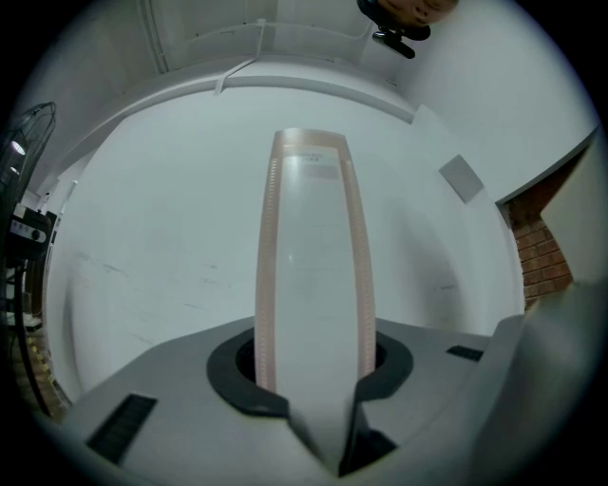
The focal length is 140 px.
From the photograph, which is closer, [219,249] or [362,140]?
[219,249]

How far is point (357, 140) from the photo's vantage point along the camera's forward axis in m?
0.468

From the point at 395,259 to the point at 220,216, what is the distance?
0.442 metres

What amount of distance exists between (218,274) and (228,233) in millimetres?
90

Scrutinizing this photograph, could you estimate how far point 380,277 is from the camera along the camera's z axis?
0.309 metres

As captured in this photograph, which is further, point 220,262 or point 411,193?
point 411,193

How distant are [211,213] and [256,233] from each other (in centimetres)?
12.7

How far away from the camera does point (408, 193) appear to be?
0.420m

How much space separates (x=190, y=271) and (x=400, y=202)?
0.598 metres

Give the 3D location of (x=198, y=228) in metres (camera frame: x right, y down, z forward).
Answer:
(-0.245, -0.030, 0.286)

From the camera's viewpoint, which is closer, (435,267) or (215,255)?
(215,255)

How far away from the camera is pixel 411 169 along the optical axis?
473 mm

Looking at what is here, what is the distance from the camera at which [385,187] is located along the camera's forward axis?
407mm

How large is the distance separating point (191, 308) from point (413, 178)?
795mm

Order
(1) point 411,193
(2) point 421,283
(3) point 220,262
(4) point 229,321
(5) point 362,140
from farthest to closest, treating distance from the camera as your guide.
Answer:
(5) point 362,140, (1) point 411,193, (2) point 421,283, (3) point 220,262, (4) point 229,321

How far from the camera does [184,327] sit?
218 millimetres

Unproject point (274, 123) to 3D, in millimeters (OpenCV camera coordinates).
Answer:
(-110, -431, 433)

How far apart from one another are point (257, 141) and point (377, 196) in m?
0.409

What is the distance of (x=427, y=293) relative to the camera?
0.314 meters

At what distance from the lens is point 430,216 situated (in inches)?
16.05

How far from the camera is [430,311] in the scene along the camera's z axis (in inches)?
11.73

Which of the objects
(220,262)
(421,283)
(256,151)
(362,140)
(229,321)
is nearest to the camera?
(229,321)

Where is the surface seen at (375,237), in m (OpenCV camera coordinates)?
(0.182, -0.009, 0.342)
